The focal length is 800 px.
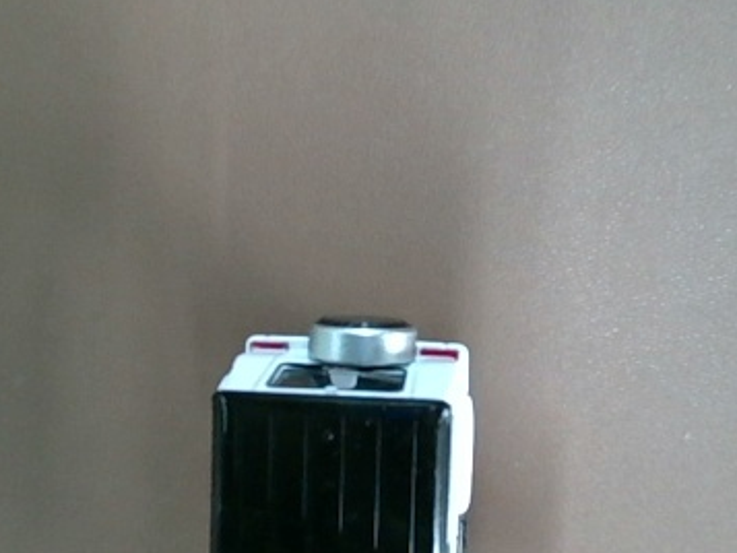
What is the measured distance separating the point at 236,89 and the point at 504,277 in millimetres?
76

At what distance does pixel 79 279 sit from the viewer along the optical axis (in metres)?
0.193

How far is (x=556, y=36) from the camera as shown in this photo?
0.178 meters

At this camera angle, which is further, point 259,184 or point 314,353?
point 259,184

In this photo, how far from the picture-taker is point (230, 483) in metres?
0.133

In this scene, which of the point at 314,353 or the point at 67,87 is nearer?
the point at 314,353

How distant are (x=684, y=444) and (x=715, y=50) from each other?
87mm

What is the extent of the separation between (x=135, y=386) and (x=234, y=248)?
0.136 feet

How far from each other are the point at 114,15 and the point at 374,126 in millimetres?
67

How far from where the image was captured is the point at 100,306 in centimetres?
19.3

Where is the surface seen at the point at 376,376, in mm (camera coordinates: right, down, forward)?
(1, 18, 141)

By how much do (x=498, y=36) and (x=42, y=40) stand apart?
0.108m

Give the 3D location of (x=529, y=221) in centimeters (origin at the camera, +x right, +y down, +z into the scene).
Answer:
(3.6, -1.2, 18.0)

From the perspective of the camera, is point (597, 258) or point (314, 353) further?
point (597, 258)

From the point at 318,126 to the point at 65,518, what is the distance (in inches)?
4.47

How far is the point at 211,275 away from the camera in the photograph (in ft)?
0.620

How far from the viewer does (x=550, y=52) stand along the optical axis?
178 mm

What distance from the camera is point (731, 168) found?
174 mm

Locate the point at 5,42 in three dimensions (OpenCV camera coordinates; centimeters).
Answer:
(-8.7, -5.6, 19.4)

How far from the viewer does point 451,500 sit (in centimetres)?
13.6

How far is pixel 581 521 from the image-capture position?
0.180 metres
